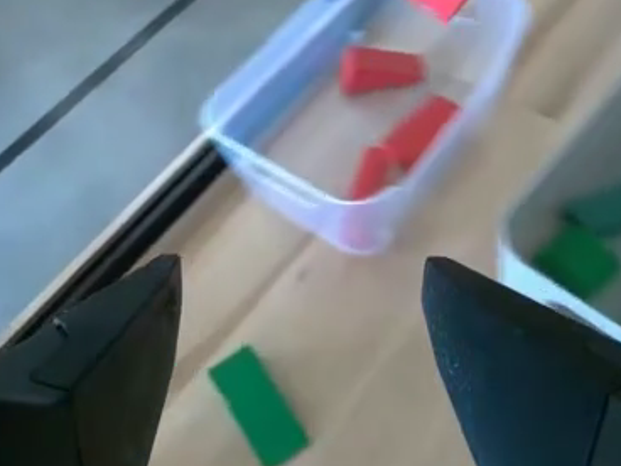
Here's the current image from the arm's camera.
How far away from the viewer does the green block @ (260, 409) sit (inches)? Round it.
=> approximately 13 in
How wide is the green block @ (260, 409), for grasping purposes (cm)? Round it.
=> approximately 3 cm
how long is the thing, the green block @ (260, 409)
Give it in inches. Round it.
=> approximately 3 in
